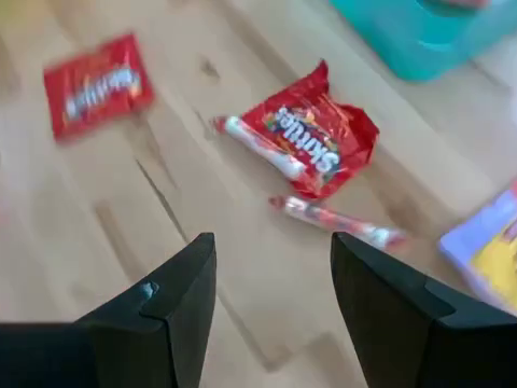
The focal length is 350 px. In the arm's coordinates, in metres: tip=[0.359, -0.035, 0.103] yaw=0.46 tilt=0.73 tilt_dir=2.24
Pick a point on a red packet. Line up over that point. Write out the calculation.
Red packet: pixel (313, 128)
Where the gripper would land: (300, 285)
Error right in the image ≈ 0.013 m
Error up in the image ≈ 0.096 m
Image right, in the arm's axes = (cos(yaw), sin(yaw)) = (cos(0.46), sin(0.46)) = (0.896, 0.444)
Image up, in the arm's axes = (-sin(yaw), cos(yaw)) = (-0.444, 0.896)
Move = error right * image right + error up * image up = 0.013 * (0.896, 0.444) + 0.096 * (-0.444, 0.896) = (-0.031, 0.092) m
Target = tip + move = (0.359, -0.035) + (-0.031, 0.092) = (0.328, 0.057) m
Length of the move = sqrt((-0.031)^2 + 0.092^2) = 0.097 m
Lined up to begin with (within 0.02 m)? 0.097 >= 0.02, so no
